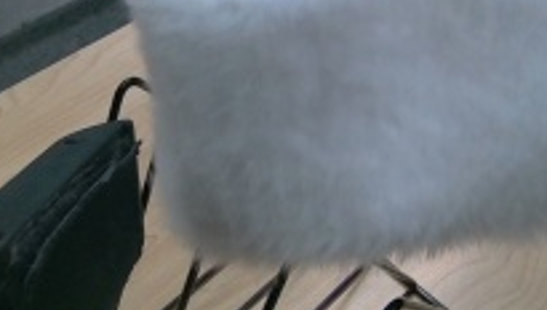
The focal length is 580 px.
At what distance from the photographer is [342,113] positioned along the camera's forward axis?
0.352 feet

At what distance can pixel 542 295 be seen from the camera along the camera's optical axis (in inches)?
13.47

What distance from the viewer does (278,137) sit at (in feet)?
0.353

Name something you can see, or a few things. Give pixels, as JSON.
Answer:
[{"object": "brim", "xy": [390, 102]}]

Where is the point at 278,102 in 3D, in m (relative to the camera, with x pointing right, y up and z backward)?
(0.001, 0.009, -0.104)

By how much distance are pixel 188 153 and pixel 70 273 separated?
0.119 feet

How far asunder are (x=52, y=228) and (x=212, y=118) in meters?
0.040

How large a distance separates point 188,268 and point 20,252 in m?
0.301

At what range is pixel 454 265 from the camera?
357mm

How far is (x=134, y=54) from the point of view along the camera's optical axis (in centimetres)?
48.0

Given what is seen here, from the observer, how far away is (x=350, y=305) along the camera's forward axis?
1.127 feet

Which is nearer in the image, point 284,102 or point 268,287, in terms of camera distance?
point 284,102

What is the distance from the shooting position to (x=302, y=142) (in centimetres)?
10.9

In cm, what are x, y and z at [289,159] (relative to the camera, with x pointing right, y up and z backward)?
(0.3, -0.1, -11.0)

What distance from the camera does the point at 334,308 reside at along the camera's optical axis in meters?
0.342

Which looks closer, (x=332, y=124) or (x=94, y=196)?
(x=94, y=196)

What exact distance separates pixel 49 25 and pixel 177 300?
1242 millimetres

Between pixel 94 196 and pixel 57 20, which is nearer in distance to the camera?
pixel 94 196
